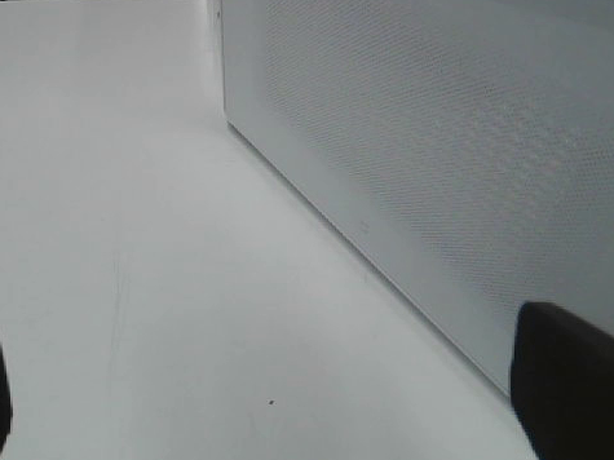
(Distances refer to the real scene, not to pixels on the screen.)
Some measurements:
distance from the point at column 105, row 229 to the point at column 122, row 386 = 12.8 cm
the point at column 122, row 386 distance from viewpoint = 38.2 cm
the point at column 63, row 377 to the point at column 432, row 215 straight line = 23.9 cm
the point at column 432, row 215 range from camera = 36.5 cm
